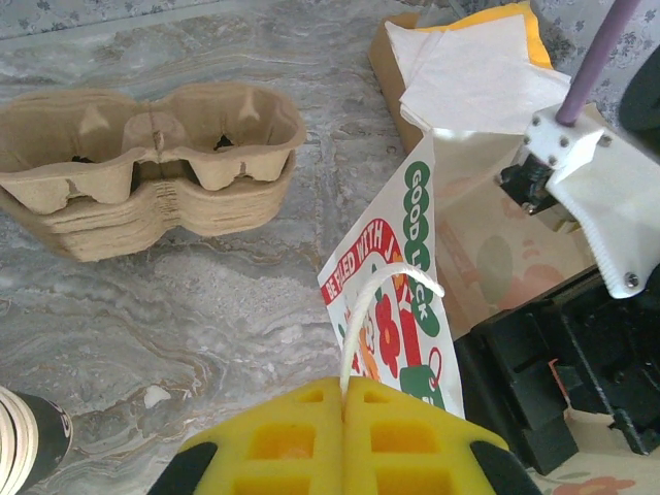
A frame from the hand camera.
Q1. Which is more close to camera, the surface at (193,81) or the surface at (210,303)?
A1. the surface at (210,303)

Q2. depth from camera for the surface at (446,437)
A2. 64 mm

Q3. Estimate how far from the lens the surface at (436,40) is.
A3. 535 mm

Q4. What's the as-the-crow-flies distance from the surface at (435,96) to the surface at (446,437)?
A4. 476 mm

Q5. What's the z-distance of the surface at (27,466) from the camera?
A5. 240 mm

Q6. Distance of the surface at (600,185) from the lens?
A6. 155 mm

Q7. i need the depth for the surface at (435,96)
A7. 479 mm

